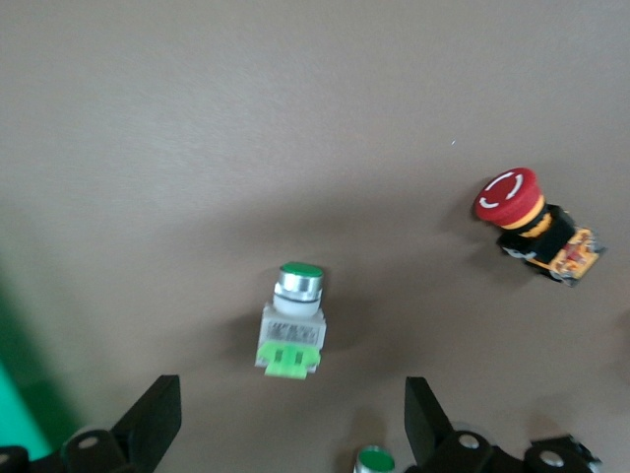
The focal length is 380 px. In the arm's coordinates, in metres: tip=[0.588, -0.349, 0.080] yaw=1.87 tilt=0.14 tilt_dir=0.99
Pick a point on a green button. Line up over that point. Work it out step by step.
Green button: at (292, 320)
Going straight down, the gripper lands at: (290, 327)
Offset right in the picture: about 0.001 m
Offset up in the picture: about 0.005 m
Picture right, in the arm's axes = (cos(yaw), sin(yaw)) = (cos(1.87), sin(1.87)) = (-0.295, 0.956)
Picture up, in the arm's axes = (-sin(yaw), cos(yaw)) = (-0.956, -0.295)
Move = offset right * picture right + offset up * picture up = 0.001 * (-0.295, 0.956) + 0.005 * (-0.956, -0.295) = (-0.005, -0.001) m
New position = tip + move = (0.588, -0.349) + (-0.005, -0.001) = (0.583, -0.350) m
Length of the move = sqrt((-0.005)^2 + (-0.001)^2) = 0.005 m
Lined up before the move (within 0.02 m)? 0.005 < 0.02, so yes
